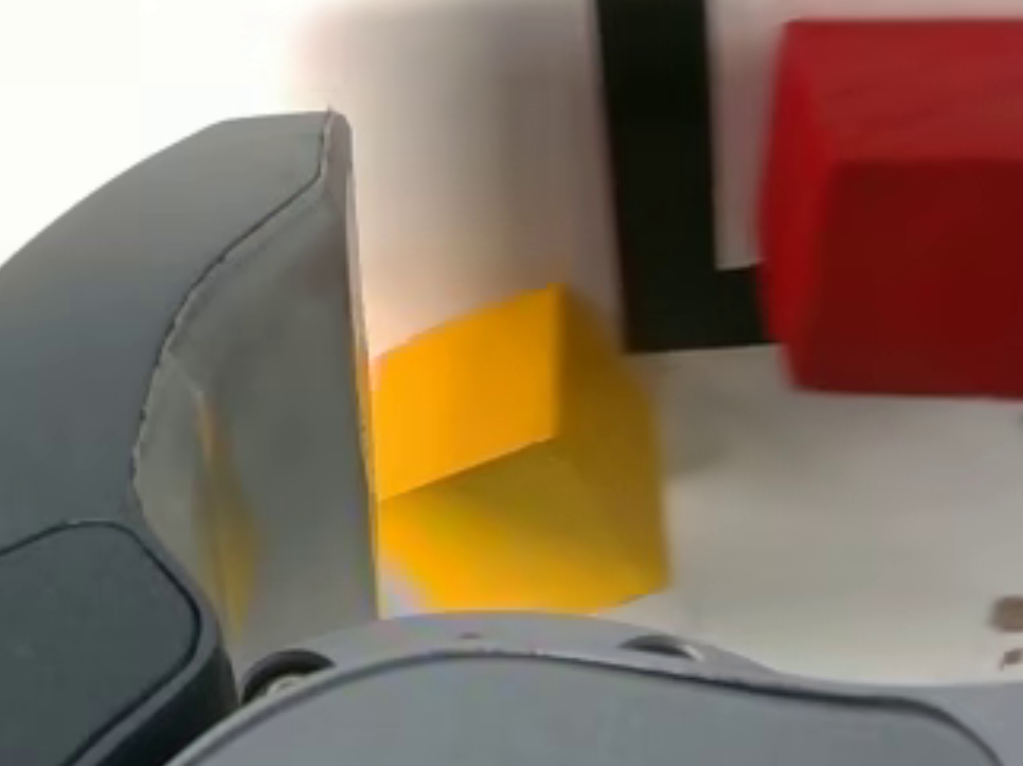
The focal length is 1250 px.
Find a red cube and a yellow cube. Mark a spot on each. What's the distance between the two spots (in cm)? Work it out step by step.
Red cube: at (961, 189), depth ≈ 15.7 cm
Yellow cube: at (516, 452), depth ≈ 19.3 cm
Gap in the image plane ≈ 6.5 cm
Depth gap = 19.3 - 15.7 = 3.6 cm
Distance = √(gap in the image plane² + depth gap²) = √(6.5² + 3.6²) = 7.4 cm
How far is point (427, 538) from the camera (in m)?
0.206
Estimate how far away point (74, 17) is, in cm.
20.5
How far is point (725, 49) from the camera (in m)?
0.192
